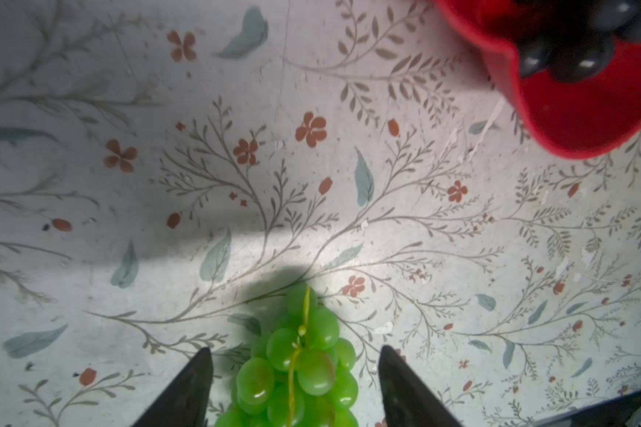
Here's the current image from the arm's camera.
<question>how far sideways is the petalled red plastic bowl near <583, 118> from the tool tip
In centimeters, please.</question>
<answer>14.0 cm to the right</answer>
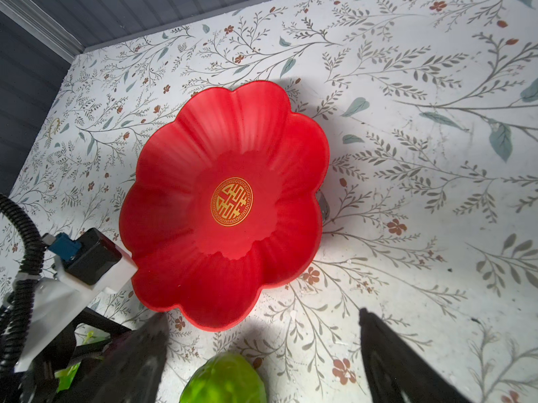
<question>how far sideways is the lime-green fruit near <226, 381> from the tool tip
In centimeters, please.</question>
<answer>2.9 cm to the left</answer>
